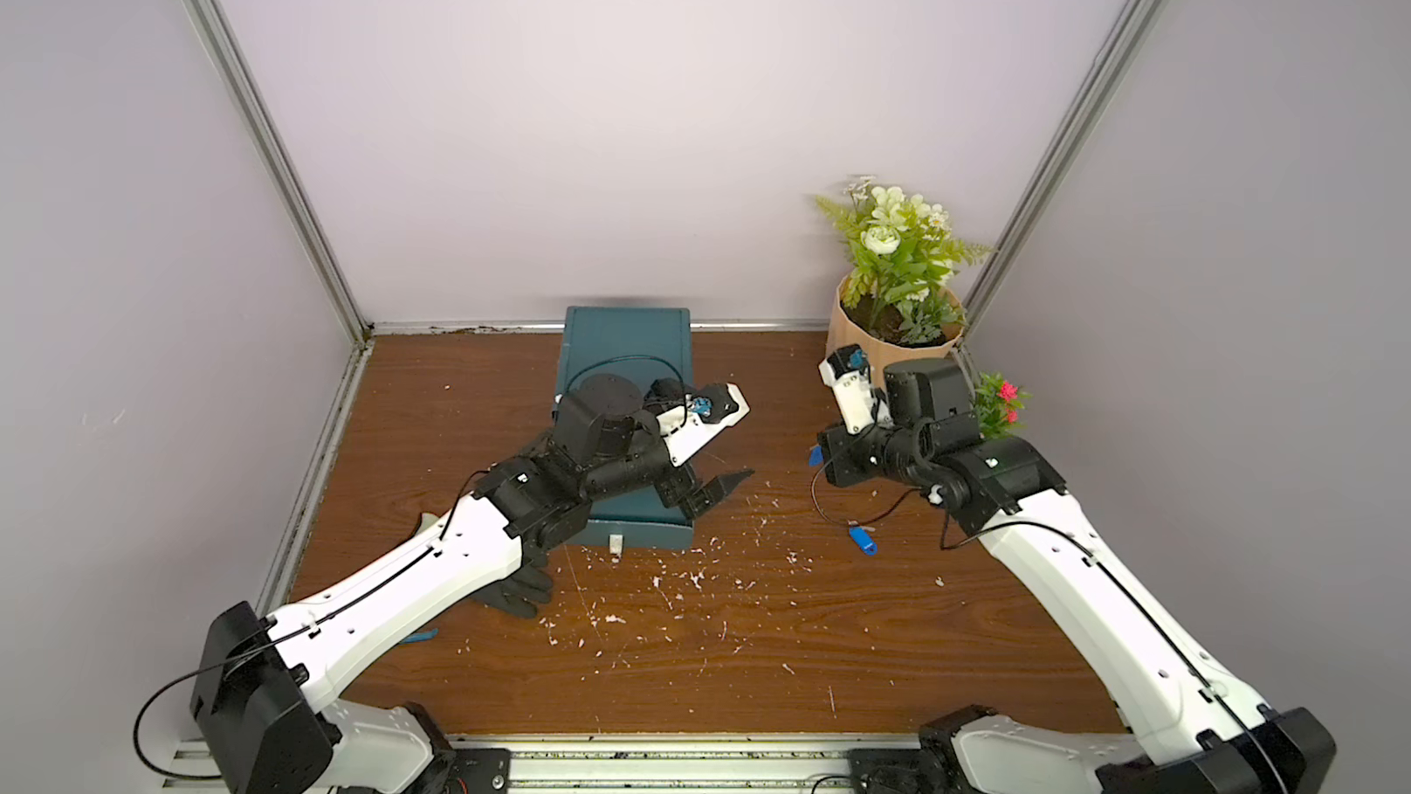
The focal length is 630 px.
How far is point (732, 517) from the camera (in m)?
0.976
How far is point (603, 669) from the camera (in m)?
0.838
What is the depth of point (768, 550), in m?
0.946
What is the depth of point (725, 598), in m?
0.895
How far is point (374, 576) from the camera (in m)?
0.465
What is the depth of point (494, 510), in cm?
52.0
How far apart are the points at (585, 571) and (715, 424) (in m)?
0.429
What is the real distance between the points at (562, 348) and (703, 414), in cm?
37.0
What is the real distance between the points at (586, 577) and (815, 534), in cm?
35.3
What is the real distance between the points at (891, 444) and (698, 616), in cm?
39.7
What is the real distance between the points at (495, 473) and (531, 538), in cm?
6.7
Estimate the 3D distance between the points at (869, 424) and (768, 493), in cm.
35.3
